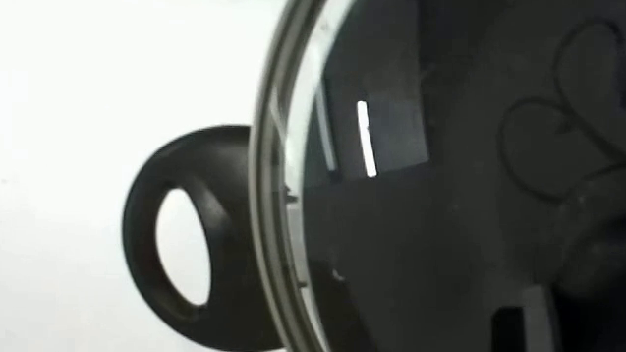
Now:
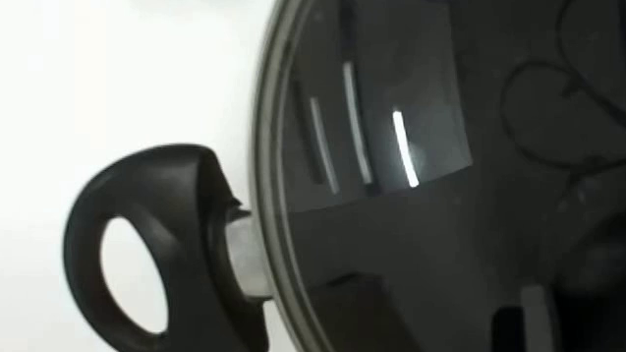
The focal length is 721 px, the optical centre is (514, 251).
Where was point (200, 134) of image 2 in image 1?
[232, 107]
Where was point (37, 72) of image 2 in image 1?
[99, 33]
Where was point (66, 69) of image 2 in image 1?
[124, 33]
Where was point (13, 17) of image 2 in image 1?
out of view
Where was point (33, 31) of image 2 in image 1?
out of view
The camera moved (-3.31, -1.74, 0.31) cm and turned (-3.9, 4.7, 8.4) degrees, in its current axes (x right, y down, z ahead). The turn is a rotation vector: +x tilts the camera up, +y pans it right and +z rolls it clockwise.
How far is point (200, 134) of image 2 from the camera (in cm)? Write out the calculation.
Same point in image 1: (232, 107)
Lens distortion: small
Corrected for the turn = (232, 107) rotated by (3.9, -4.7, -8.4) degrees = (134, 99)
Parallax in x = 134 - 200 = -66 px
Pixels from centre = 134 - 514 = -380 px
Depth = (focal length × move right - pixels from centre × move ahead) / parallax = (721 × (-3.31) - (-380) × 0.31) / (-66) = (-2386.51 - (-117.8)) / (-66) = -2268.71 / (-66) = 34.4 cm
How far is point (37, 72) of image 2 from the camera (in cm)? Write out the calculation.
Same point in image 1: (99, 33)
Lens distortion: small
Corrected for the turn = (99, 33) rotated by (3.9, -4.7, -8.4) degrees = (-28, 38)
Parallax in x = -28 - 37 = -65 px
Pixels from centre = -28 - 514 = -542 px
Depth = (focal length × move right - pixels from centre × move ahead) / parallax = (721 × (-3.31) - (-542) × 0.31) / (-65) = (-2386.51 - (-168.02)) / (-65) = -2218.49 / (-65) = 34.1 cm
